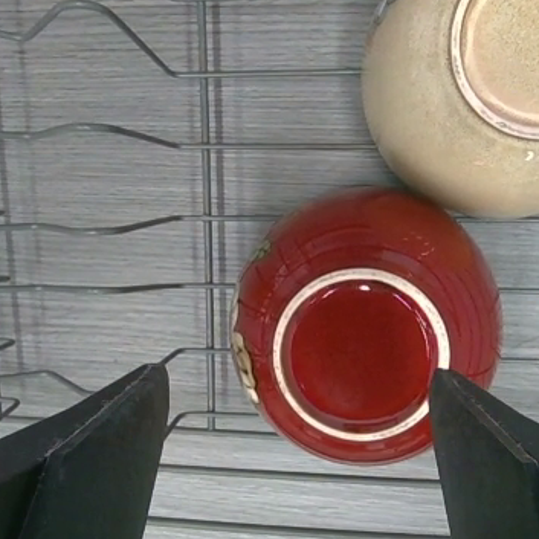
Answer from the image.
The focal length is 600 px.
[INFO] fingertips to the dish rack located at <209, 100>: 17 cm
